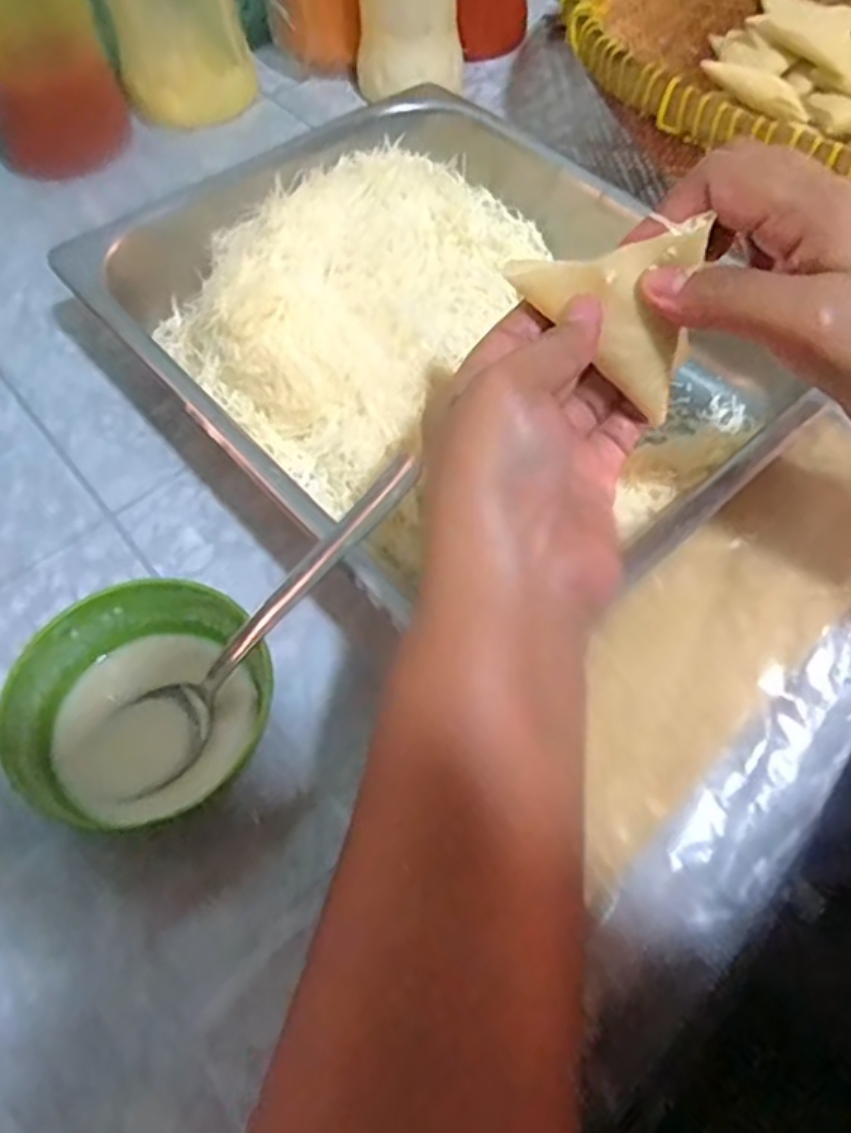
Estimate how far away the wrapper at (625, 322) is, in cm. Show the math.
Edge pixels: (653, 235), (653, 430)
True span ≈ 6.7 cm
Span in pixels = 430 - 235 = 195 px
Focal length ≈ 880 px
Depth = focal length × true span / span in pixels = 880 × 6.7 / 195 = 30.2 cm
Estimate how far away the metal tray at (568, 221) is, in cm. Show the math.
Edge pixels: (52, 254), (793, 402)
True span ≈ 38.2 cm
Span in pixels = √((793 - 52)² + (402 - 254)²) = 756 px
Depth = focal length × true span / span in pixels = 880 × 38.2 / 756 = 44.5 cm
